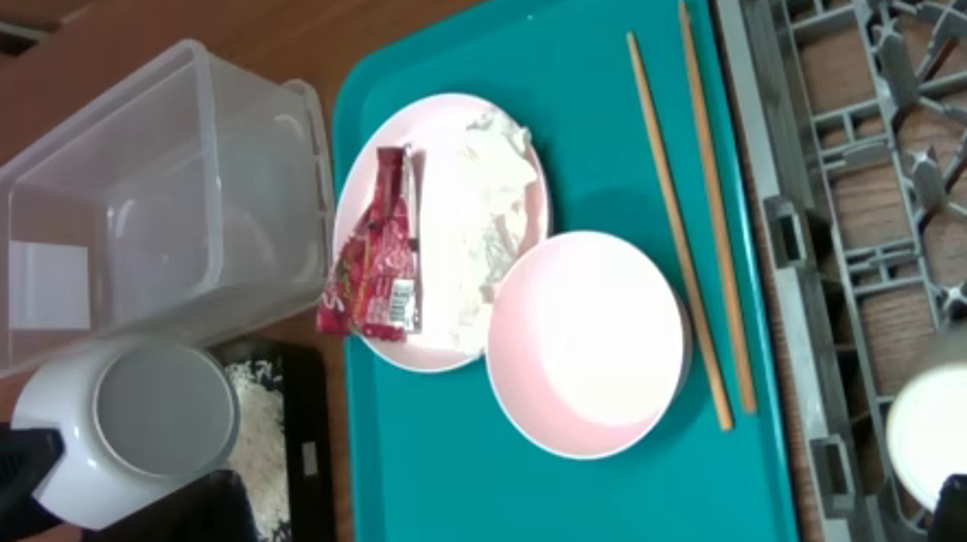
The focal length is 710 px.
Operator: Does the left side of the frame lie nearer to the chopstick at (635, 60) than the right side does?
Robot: no
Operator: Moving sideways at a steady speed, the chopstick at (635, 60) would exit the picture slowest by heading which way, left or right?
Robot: left
